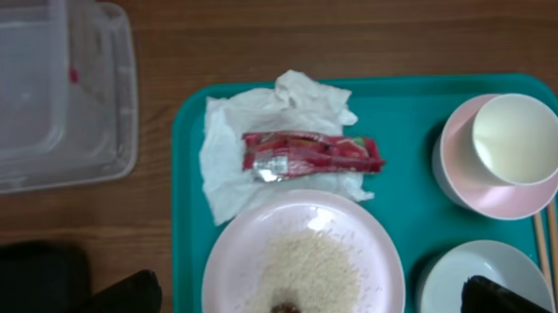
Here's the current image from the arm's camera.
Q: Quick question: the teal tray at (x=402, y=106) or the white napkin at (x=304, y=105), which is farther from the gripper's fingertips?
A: the teal tray
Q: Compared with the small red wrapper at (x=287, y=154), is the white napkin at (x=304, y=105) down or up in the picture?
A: up
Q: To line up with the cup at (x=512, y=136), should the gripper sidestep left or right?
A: right
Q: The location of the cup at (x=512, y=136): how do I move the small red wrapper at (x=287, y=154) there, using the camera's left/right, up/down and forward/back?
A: right by 0.18 metres, up by 0.01 metres, back by 0.04 metres
